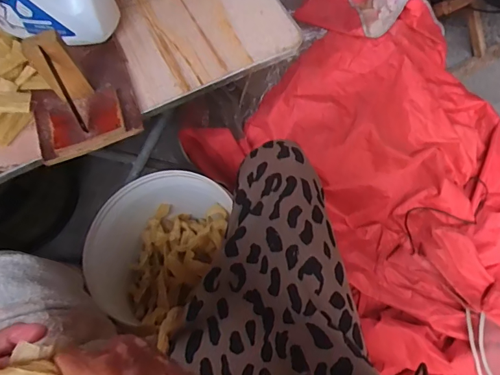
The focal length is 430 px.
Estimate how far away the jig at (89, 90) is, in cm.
49.6
